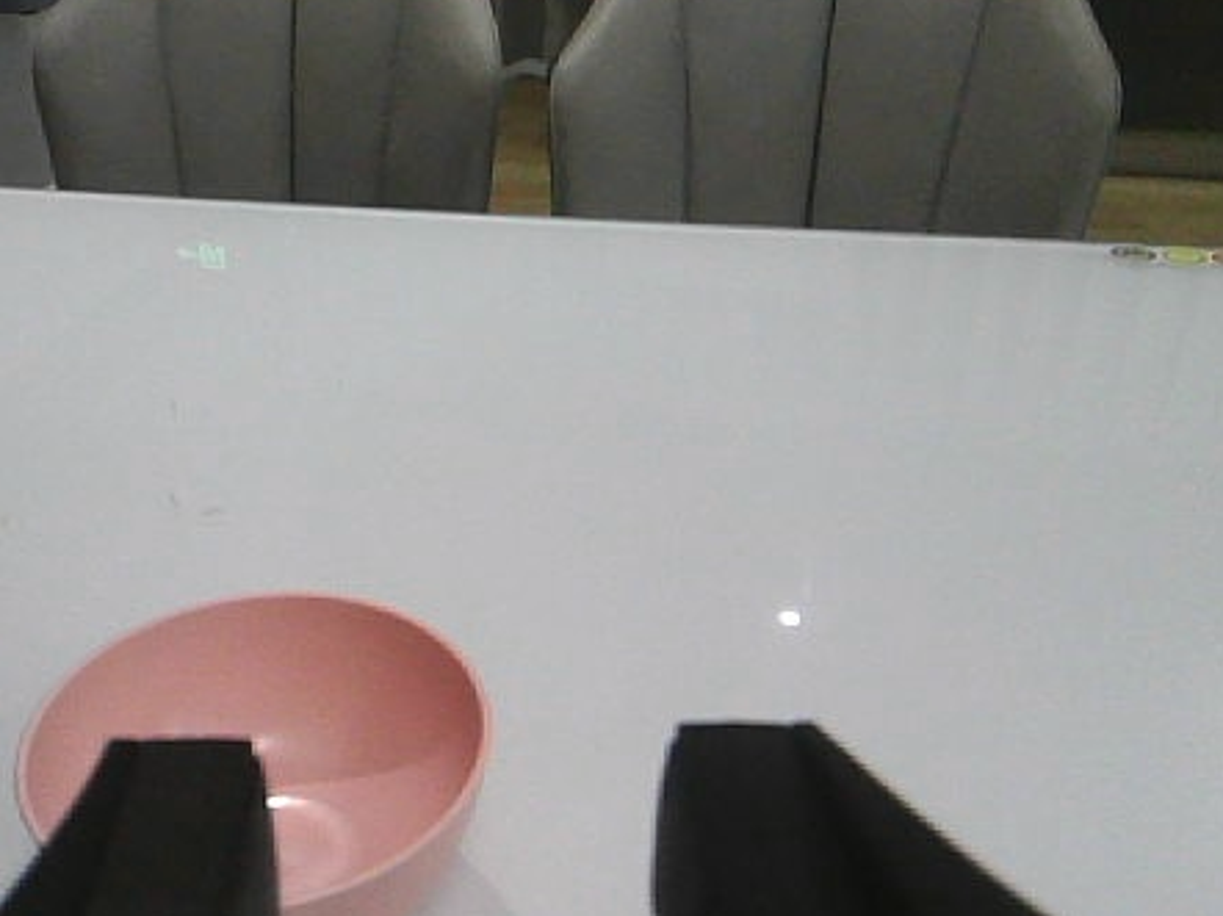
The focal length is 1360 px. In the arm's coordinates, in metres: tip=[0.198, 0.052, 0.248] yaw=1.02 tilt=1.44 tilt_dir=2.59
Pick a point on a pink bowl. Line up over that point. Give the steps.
Pink bowl: at (363, 712)
Where the gripper would land: below the picture
Gap right in the picture: about -0.039 m
Gap up in the picture: about 0.261 m
Picture right, in the arm's axes = (cos(yaw), sin(yaw)) = (cos(1.02), sin(1.02)) = (0.523, 0.852)
Picture up, in the arm's axes = (-sin(yaw), cos(yaw)) = (-0.852, 0.523)
Move = gap right * picture right + gap up * picture up = -0.039 * (0.523, 0.852) + 0.261 * (-0.852, 0.523) = (-0.243, 0.103) m
Target = tip + move = (0.198, 0.052) + (-0.243, 0.103) = (-0.045, 0.155) m
Length of the move = sqrt((-0.243)^2 + 0.103^2) = 0.264 m
Already lined up (within 0.02 m)? 0.264 >= 0.02, so no
